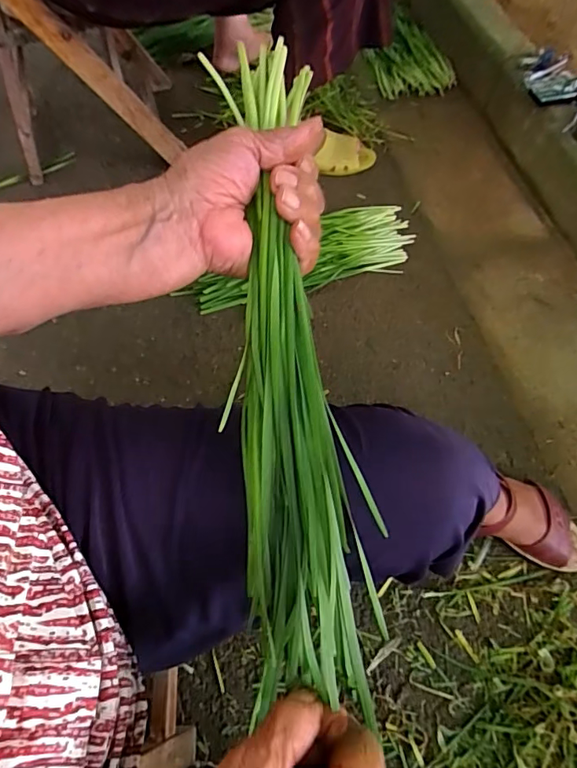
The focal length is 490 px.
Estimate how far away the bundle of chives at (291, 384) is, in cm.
30.9
